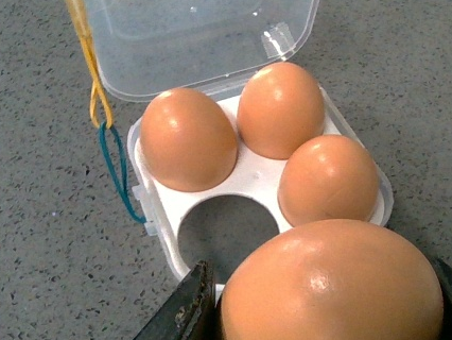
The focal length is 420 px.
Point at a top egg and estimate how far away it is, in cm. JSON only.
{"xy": [189, 137], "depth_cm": 17.0}
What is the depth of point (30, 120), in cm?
23.5
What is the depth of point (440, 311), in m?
0.08
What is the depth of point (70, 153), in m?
0.23
